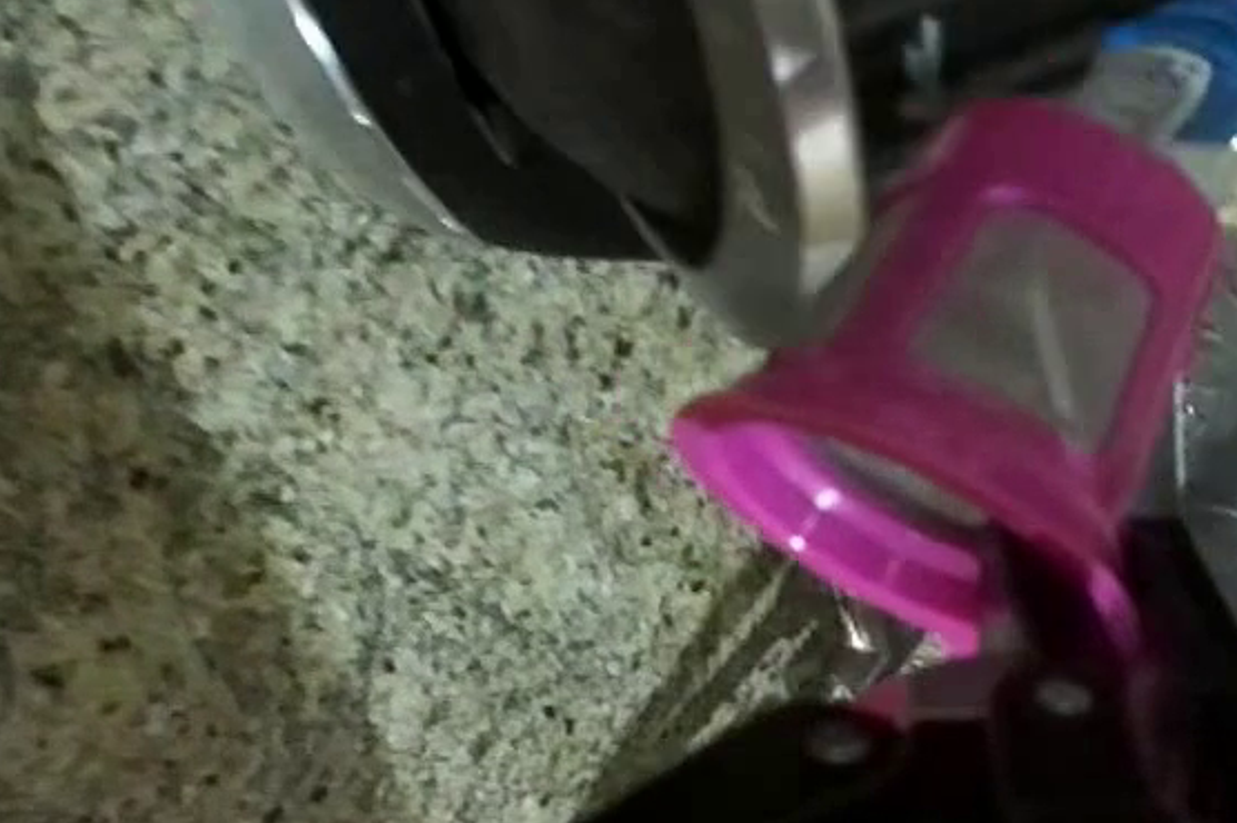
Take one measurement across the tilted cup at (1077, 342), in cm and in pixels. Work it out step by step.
Actual size ~ 5.9 cm
Edge pixels: (844, 594), (1207, 203)
Apparent size = sqrt((1207 - 844)**2 + (594 - 203)**2) = 534 px
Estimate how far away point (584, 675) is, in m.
0.755
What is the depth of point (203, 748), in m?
0.588
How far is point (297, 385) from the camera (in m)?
0.578
